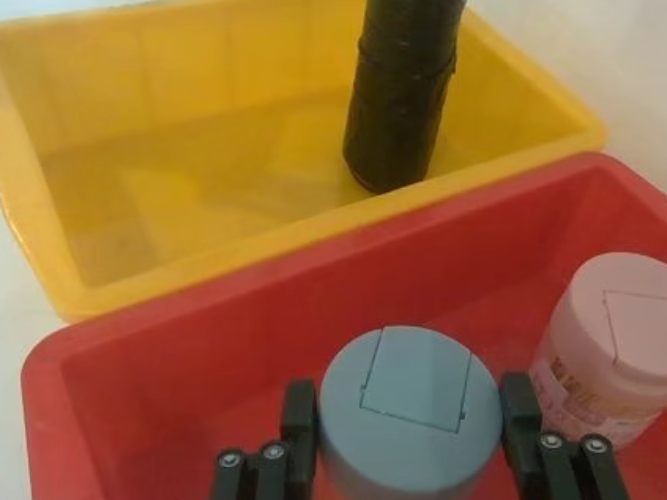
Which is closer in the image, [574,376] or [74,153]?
[574,376]

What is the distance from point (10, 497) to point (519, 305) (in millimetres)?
220

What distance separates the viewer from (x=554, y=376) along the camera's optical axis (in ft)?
0.66

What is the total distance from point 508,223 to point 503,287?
0.158 ft

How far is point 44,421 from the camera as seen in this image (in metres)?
0.17

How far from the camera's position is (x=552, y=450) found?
14.4 cm

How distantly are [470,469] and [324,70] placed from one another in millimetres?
286

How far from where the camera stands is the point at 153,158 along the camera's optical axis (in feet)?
1.13

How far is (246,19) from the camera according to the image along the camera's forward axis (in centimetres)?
34.0

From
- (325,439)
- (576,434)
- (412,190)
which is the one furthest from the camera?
(412,190)

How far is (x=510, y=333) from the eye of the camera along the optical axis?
10.97 inches

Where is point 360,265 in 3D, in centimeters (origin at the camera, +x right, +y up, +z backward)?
(1.0, -0.6, -22.4)

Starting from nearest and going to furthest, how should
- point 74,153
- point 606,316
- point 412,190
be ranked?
point 606,316, point 412,190, point 74,153

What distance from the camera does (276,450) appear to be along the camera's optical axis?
0.15 metres

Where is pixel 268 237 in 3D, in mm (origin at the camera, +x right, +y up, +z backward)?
(-22, 4, -217)

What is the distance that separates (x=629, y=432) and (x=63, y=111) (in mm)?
298

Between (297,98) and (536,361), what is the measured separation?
238mm

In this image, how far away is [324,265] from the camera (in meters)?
0.21

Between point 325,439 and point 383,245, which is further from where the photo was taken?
point 383,245

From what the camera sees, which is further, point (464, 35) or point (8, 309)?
point (464, 35)

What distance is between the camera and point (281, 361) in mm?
241

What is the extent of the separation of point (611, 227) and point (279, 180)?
171 mm

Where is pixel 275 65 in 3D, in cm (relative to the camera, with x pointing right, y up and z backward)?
(-3.3, 10.7, -36.7)
